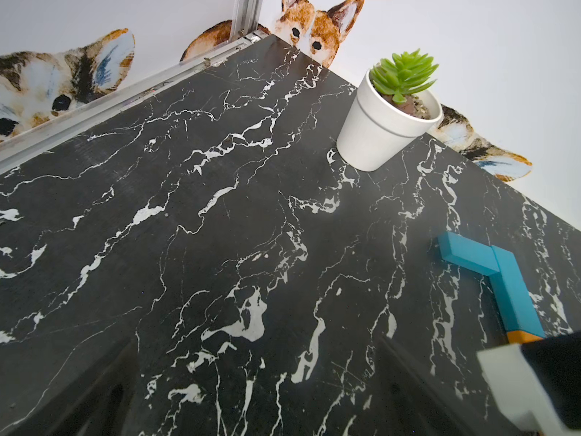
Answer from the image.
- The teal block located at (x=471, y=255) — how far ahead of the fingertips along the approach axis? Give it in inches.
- 6in
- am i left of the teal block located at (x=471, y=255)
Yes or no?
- yes
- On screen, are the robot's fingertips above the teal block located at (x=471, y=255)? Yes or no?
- no
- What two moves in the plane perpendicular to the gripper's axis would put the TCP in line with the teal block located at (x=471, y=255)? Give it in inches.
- 9in to the right, 3in down
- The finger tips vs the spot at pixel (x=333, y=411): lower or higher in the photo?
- higher
